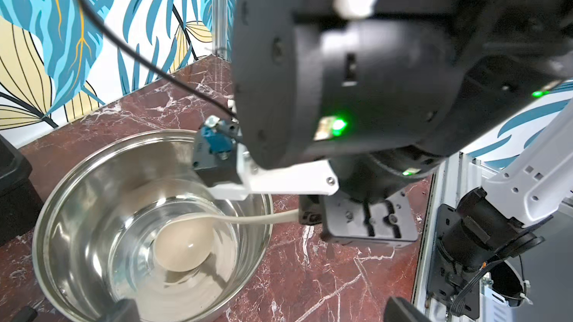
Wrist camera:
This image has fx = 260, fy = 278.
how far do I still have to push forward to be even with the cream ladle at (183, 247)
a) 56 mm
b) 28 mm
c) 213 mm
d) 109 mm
c)
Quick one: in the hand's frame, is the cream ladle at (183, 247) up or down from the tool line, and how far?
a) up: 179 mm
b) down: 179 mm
b)
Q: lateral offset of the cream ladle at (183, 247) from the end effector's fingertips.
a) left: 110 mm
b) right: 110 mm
a)
